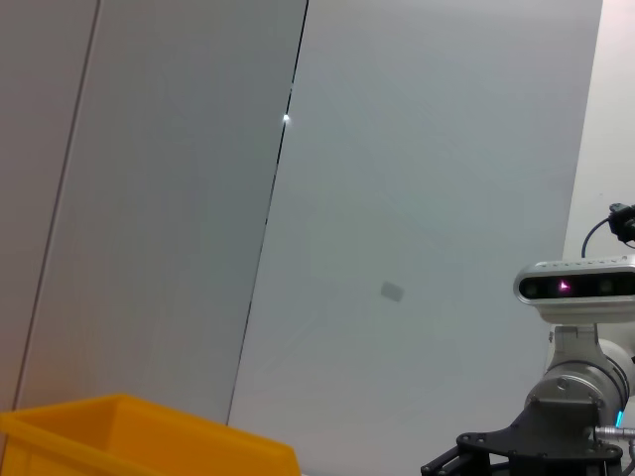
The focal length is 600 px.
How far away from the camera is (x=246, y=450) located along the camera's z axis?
0.50m

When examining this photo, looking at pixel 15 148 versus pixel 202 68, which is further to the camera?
pixel 202 68

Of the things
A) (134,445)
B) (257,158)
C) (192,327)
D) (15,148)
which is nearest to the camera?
(15,148)

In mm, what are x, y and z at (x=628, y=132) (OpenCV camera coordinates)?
(661, -226, 1270)

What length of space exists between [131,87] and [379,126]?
1.284ft

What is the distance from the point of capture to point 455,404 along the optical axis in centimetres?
76.9

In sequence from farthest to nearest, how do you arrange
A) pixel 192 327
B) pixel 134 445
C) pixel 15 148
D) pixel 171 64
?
pixel 192 327
pixel 171 64
pixel 134 445
pixel 15 148

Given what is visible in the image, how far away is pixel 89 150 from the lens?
20.01 inches

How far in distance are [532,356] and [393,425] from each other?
0.640ft

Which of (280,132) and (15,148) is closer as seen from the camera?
(15,148)

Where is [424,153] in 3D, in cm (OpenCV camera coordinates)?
(15.4, -11.9, 82.2)

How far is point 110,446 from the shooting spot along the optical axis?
543mm

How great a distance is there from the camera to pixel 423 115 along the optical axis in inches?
32.65

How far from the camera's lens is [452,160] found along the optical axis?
2.663 ft

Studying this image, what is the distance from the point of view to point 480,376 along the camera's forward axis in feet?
2.52

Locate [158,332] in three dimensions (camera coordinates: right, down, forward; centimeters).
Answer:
(-16.1, 9.7, 63.9)

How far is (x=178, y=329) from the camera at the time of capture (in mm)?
674

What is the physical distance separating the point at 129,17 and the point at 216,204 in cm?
24.5

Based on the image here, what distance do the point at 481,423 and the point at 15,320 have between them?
21.81 inches

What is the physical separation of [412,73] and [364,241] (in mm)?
242

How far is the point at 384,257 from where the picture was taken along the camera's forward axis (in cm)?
81.6

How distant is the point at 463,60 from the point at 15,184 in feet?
1.99

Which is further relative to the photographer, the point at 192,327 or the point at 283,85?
the point at 283,85
